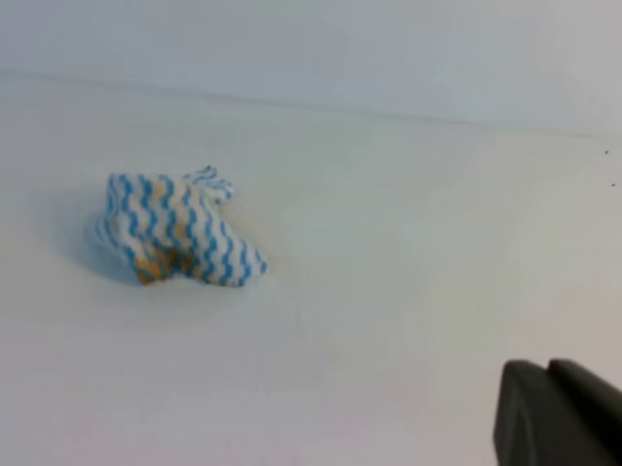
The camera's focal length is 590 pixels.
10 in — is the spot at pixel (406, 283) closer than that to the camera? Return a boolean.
False
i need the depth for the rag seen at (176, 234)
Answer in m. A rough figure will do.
Approximately 0.43 m.
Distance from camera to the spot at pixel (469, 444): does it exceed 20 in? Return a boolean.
False
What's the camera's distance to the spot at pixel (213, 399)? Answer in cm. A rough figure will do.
Approximately 39 cm.
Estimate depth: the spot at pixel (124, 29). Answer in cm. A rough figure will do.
Approximately 62 cm.
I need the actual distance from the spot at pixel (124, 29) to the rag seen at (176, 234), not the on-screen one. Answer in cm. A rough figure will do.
Approximately 31 cm.
